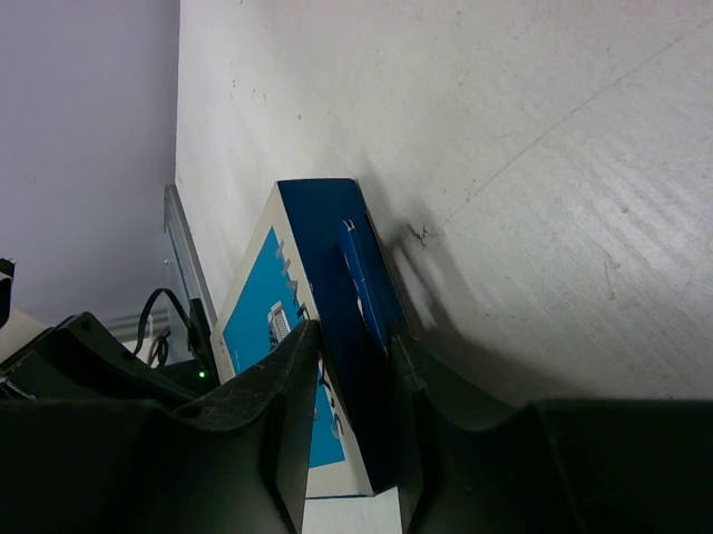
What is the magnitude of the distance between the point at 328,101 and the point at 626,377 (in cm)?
15.6

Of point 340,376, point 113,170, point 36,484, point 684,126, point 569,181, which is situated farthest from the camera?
point 113,170

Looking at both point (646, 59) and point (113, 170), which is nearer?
point (646, 59)

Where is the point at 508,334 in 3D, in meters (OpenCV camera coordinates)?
(0.043, 0.019, 0.123)

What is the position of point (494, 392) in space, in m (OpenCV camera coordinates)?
(0.042, 0.038, 0.130)

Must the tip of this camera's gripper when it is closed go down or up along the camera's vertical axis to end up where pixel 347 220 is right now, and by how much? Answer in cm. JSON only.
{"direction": "up", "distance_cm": 3.4}

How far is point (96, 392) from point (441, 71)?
262 mm

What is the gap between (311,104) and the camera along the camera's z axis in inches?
8.22

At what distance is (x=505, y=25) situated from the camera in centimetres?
11.1

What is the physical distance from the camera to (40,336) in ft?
0.905

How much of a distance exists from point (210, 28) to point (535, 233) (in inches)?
12.93

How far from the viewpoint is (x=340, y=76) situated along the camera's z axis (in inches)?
7.18

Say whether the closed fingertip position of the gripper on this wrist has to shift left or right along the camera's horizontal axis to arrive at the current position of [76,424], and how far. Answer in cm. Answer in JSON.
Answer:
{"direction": "left", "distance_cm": 1.8}

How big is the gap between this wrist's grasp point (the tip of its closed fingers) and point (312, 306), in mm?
12

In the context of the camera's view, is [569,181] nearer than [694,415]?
No

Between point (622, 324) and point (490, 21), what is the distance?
0.083 meters

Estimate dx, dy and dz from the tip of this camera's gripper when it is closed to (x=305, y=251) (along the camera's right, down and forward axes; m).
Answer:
(-0.014, -0.023, 0.005)

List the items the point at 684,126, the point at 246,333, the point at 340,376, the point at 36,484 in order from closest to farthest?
the point at 36,484 → the point at 684,126 → the point at 340,376 → the point at 246,333

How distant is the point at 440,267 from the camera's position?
0.473ft

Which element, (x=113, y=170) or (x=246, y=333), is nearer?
(x=246, y=333)

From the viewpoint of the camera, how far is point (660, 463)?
0.030m

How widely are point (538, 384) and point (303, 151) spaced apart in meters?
0.159

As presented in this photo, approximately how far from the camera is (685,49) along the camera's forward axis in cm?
7.9

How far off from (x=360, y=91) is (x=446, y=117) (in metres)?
0.052

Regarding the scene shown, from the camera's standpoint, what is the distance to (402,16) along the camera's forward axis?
0.473 ft

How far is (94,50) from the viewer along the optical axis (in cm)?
44.2

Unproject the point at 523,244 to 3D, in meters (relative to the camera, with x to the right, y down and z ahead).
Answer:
(0.044, -0.006, 0.115)
